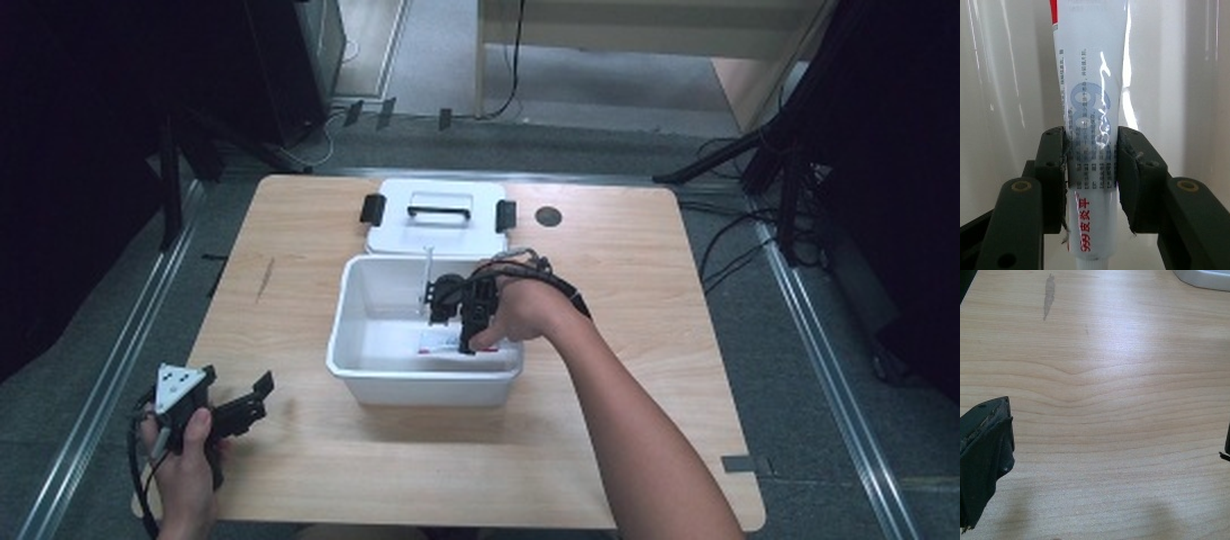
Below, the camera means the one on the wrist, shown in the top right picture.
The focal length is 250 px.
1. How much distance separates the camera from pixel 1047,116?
Approximately 16.0 centimetres
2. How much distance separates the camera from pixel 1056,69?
Approximately 15.4 centimetres
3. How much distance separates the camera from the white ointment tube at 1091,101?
Approximately 8.6 centimetres
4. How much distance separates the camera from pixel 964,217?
Approximately 17.1 centimetres
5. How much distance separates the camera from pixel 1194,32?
Approximately 15.8 centimetres
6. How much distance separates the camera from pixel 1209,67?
Approximately 16.4 centimetres
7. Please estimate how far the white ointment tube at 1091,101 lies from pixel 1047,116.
Approximately 8.0 centimetres
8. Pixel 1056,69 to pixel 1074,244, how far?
Approximately 10.3 centimetres
